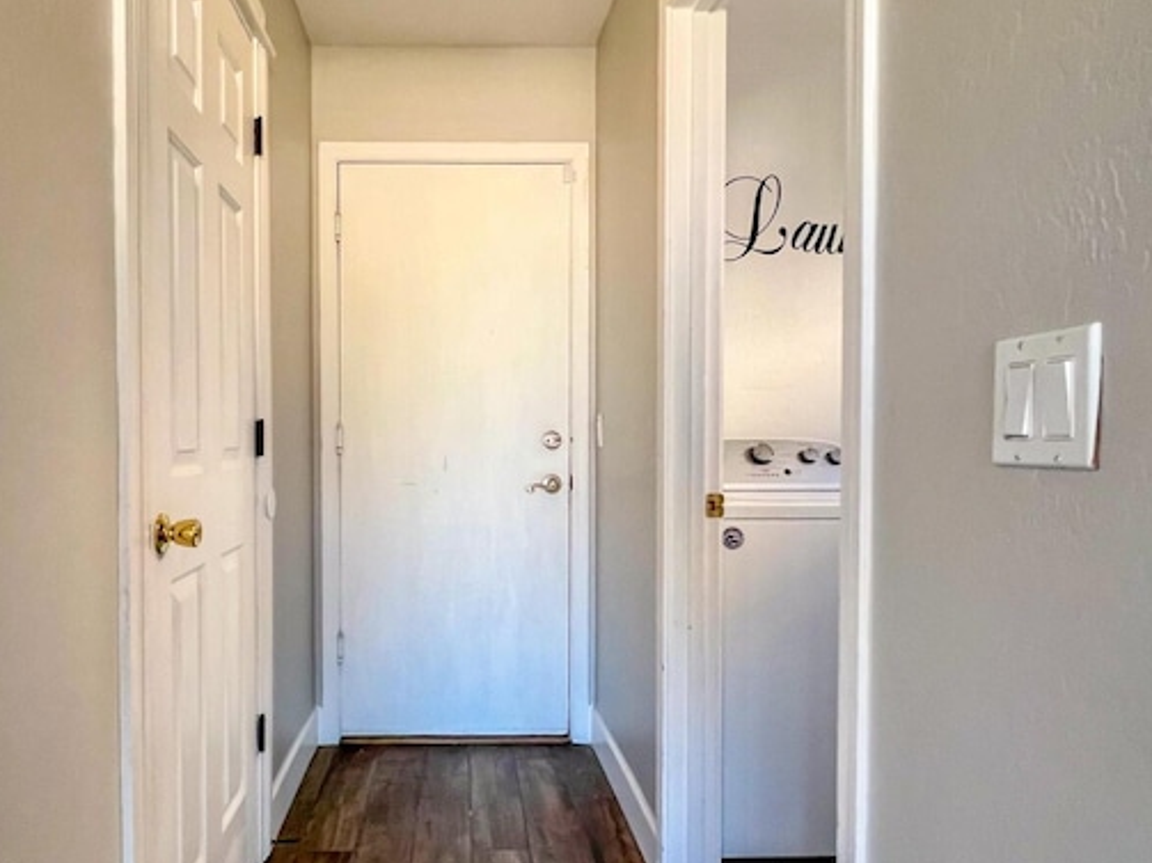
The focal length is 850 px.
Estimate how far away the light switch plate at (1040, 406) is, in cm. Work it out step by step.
Endpoints: (1050, 331), (1049, 469)
Physical size ≈ 11.2 cm
Apparent size = sqrt((1050 - 1049)^2 + (469 - 331)^2) = 138 px
Distance from the camera = focal length * physical size / apparent size = 850 * 11.2 / 138 = 69.0 cm
